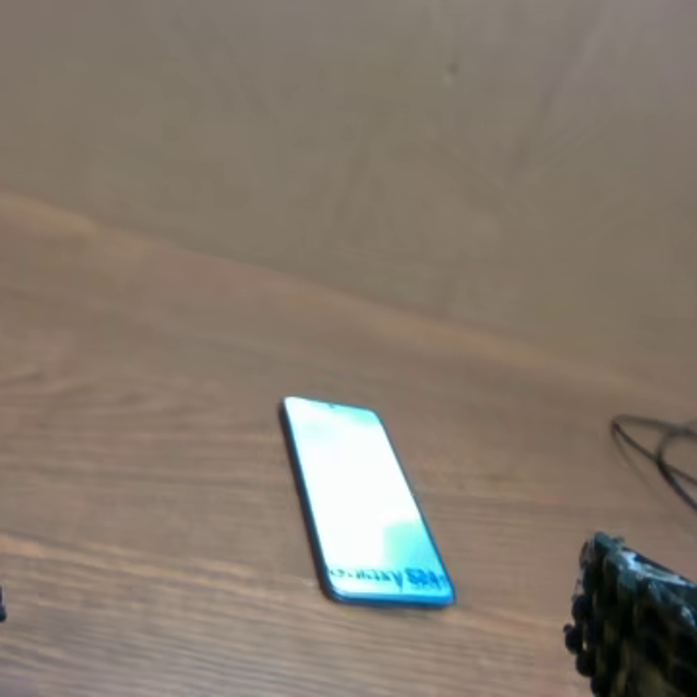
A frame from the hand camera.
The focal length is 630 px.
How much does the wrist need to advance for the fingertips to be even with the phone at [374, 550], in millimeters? ~189 mm
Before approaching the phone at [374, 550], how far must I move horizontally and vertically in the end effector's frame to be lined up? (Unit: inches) 1.9 in to the right and 7.0 in down
